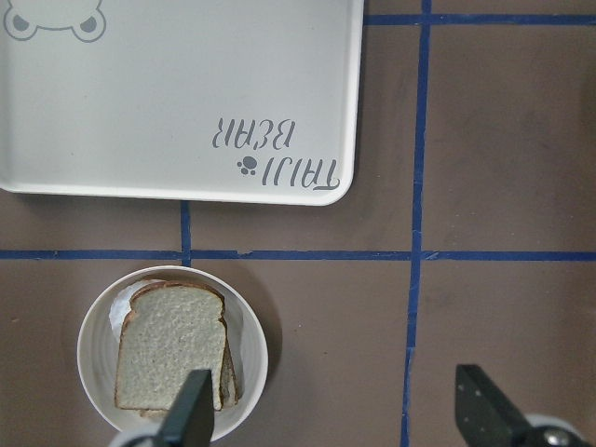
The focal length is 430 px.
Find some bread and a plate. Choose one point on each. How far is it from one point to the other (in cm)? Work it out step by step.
Bread: pixel (174, 331), depth ≈ 43.2 cm
Plate: pixel (98, 345), depth ≈ 46.0 cm
Offset across the image ≈ 9.2 cm
Depth offset = 46.0 − 43.2 = 2.8 cm
Straight-line distance = √(offset across the image² + depth offset²) = √(9.2² + 2.8²) = 9.6 cm
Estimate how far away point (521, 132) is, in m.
0.443
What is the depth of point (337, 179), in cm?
44.9
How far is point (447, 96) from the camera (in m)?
0.439
